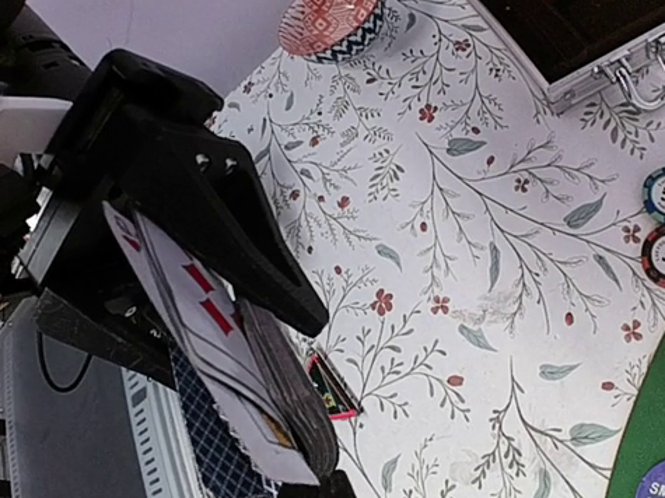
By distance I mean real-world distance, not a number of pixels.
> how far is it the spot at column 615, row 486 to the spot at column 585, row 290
12.2 cm
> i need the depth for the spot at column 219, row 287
13.1 cm
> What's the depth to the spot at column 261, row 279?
13.7 cm
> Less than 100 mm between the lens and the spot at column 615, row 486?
no
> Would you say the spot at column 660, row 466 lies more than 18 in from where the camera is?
no
